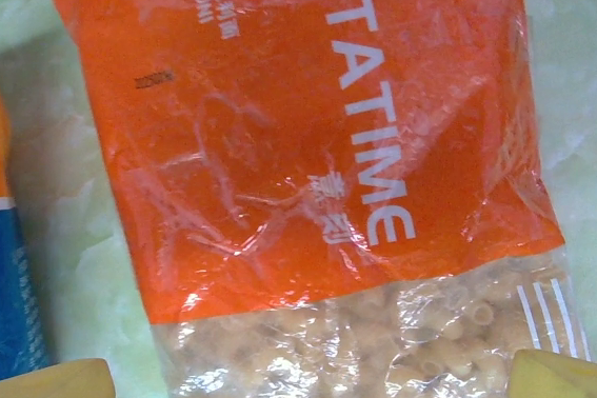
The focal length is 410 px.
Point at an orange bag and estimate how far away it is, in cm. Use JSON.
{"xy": [311, 151], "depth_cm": 14.0}
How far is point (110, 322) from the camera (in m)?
0.199
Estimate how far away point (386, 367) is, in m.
0.164
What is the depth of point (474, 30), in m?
0.135
